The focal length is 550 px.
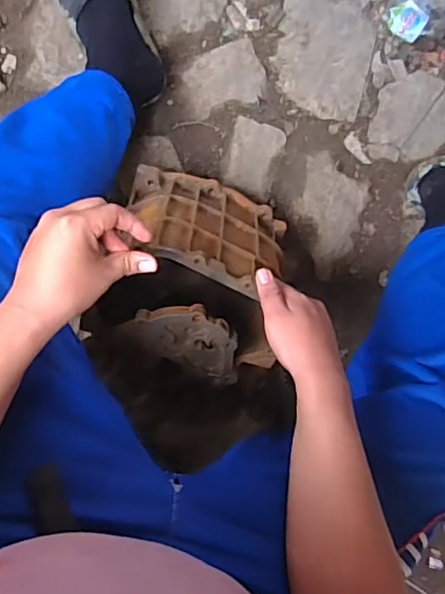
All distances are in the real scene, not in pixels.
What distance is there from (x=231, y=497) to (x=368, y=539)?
0.491ft

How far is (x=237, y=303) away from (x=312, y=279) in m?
0.25

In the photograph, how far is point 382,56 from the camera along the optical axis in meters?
1.08

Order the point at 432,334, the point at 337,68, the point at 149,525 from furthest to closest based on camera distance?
the point at 337,68, the point at 432,334, the point at 149,525

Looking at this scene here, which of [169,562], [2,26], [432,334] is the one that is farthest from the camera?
[2,26]

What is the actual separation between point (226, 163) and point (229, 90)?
5.36 inches

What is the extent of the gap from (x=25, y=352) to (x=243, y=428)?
54.2 cm

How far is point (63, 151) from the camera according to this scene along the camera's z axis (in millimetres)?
696

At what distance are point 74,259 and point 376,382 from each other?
471 mm

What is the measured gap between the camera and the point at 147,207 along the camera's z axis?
77.3 centimetres

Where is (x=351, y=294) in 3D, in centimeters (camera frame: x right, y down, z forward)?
(22.9, -0.2, 100.8)

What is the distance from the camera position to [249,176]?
987mm

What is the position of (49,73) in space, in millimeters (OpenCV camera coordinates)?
(-295, -377, 958)

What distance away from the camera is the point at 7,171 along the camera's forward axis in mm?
644

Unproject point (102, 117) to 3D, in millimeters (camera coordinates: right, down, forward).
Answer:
(-167, -246, 781)

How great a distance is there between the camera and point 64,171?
681 millimetres

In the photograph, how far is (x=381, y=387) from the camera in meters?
0.74

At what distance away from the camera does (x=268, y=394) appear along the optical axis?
3.045ft

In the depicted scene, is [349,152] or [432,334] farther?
[349,152]

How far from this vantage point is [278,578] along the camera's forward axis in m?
0.53

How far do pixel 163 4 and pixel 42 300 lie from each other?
29.27 inches

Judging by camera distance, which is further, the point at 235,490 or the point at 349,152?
the point at 349,152
